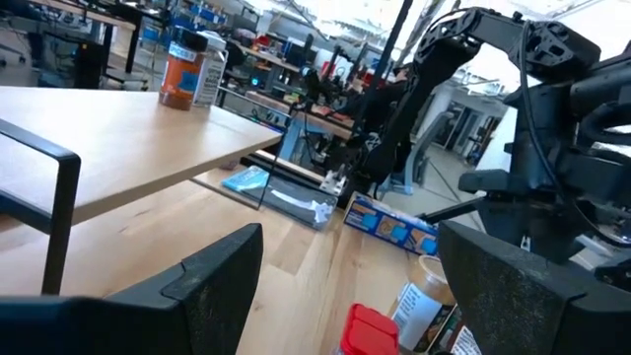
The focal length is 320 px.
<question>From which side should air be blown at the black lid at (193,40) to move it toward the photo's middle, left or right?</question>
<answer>Left.</answer>
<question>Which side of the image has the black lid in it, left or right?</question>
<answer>Left.</answer>
